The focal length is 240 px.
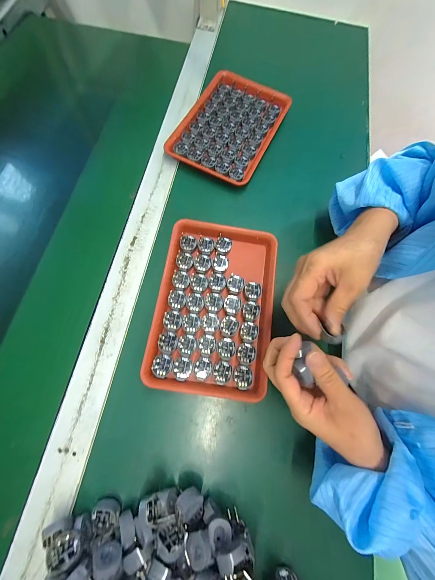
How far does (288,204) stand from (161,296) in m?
0.262

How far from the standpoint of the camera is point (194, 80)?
486 millimetres

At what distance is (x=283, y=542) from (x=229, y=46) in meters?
1.040

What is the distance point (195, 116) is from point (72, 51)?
0.487 metres

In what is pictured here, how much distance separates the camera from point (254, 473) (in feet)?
0.953

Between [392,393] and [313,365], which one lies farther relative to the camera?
[392,393]

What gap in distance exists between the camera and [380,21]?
565 mm

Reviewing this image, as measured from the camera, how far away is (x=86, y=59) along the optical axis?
636mm

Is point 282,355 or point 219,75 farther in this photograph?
point 219,75

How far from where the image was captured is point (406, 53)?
0.644 meters

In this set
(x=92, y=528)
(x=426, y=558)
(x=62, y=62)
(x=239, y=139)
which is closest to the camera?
(x=426, y=558)

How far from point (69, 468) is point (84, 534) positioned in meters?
0.064

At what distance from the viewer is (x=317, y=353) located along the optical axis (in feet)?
0.736

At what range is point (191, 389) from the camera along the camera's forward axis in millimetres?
293

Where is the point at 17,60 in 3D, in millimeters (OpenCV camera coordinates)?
(-481, -551, 570)

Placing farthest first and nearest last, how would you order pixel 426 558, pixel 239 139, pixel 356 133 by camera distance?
pixel 356 133 → pixel 239 139 → pixel 426 558

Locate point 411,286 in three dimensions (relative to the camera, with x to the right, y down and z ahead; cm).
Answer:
(19.3, -0.4, 23.6)

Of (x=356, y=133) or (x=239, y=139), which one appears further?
(x=356, y=133)

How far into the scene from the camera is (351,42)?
0.596 metres

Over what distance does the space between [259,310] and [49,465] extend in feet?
1.031

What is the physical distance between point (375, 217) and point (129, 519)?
42.0cm

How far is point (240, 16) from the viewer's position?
1.954 ft

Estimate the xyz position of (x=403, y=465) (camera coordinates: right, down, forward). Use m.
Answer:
(0.161, 0.152, 0.205)
